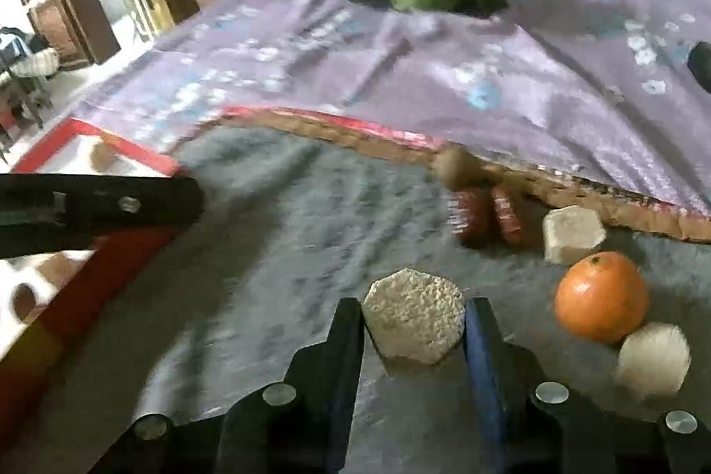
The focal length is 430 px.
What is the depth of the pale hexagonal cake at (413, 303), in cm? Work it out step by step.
Real span ≈ 3.0 cm
Edge pixels: (405, 267), (428, 367)
Span in pixels = √((428 − 405)² + (367 − 267)²) = 103 px
Distance from the camera = focal length × real span / span in pixels = 430 × 3.0 / 103 = 12.5 cm
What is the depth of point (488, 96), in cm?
27.1
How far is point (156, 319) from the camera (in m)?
0.186
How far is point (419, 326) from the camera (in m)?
0.116
